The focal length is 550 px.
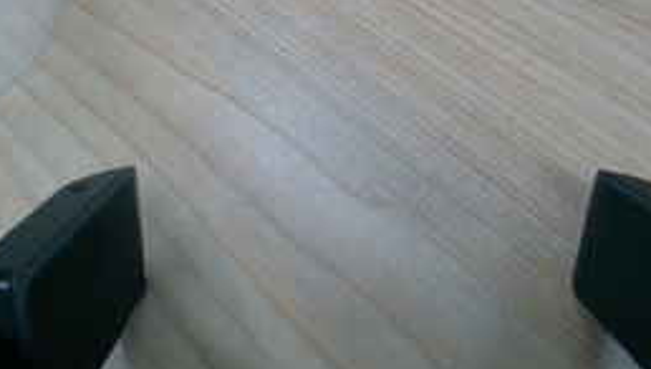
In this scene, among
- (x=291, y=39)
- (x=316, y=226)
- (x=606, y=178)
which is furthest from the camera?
(x=291, y=39)

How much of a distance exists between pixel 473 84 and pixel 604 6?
0.04 metres

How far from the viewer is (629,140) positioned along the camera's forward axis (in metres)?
0.12

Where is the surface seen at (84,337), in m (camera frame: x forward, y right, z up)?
(0.068, -0.030, -0.019)

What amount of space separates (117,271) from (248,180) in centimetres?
3.8

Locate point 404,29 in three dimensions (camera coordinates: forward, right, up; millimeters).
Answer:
(129, 19, 37)

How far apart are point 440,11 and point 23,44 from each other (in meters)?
0.10

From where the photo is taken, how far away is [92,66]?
0.12 metres

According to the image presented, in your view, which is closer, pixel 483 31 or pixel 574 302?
pixel 574 302

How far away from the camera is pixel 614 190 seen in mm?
82

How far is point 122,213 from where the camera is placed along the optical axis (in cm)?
7.8

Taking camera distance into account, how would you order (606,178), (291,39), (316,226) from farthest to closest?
(291,39), (316,226), (606,178)

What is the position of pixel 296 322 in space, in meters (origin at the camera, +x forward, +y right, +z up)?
(0.098, -0.005, -0.025)

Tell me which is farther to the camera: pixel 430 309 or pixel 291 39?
pixel 291 39

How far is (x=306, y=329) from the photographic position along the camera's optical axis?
9.7cm

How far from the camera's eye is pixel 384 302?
3.94 inches

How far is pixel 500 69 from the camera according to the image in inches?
4.90

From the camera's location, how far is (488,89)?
122 millimetres

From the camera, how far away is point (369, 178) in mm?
111

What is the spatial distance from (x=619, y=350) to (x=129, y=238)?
0.279ft

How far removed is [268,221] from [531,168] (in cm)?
5.5

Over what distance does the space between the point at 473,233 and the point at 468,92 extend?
33mm
